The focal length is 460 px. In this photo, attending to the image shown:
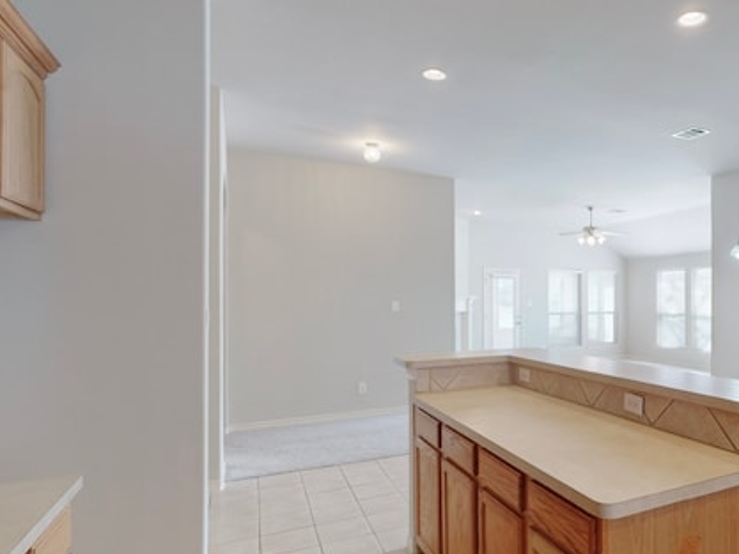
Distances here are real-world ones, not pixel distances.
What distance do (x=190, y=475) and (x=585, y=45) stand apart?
319cm

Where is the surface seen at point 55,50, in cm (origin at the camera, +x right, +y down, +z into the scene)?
(-128, -95, 227)

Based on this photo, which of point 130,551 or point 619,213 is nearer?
point 130,551

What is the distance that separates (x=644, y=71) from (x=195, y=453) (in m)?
3.51

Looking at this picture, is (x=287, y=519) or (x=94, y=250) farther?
(x=287, y=519)

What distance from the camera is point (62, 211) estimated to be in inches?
88.2

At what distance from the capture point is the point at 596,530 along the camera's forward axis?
1089 millimetres

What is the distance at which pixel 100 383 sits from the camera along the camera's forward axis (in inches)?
87.9

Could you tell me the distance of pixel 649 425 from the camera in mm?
1626

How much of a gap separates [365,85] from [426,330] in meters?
3.16

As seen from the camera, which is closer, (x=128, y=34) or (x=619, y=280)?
(x=128, y=34)

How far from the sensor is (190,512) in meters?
2.27

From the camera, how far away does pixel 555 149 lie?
4581 millimetres

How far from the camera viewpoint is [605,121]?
376cm

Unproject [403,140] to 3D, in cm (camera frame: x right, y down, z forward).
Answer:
(38, -132, 460)

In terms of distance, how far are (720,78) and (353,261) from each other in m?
3.88

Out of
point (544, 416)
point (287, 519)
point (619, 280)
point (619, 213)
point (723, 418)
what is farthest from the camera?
point (619, 280)

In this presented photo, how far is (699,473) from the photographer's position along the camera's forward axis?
1.16 metres

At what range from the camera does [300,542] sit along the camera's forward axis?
2748mm

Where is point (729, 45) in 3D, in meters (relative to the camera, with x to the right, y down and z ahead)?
(2.17, -1.40, 2.53)

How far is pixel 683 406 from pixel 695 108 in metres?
3.02

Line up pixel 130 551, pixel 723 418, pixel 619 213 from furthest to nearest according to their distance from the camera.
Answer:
1. pixel 619 213
2. pixel 130 551
3. pixel 723 418

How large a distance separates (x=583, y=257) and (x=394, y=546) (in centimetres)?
870
